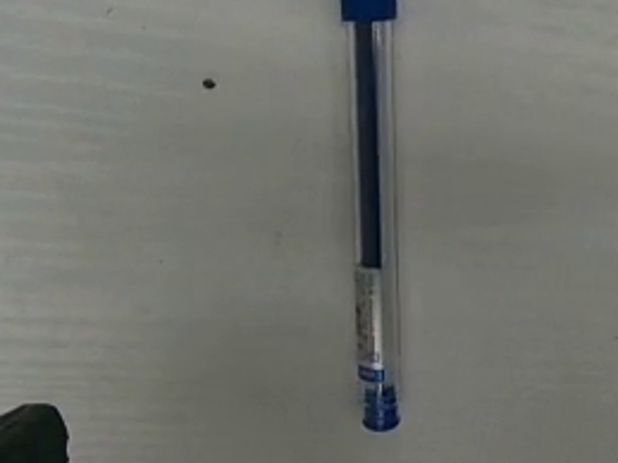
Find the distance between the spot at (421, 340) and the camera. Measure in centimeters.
~19.8 cm.
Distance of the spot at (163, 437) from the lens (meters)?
~0.198 m.
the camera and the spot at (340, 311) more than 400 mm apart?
Nope.
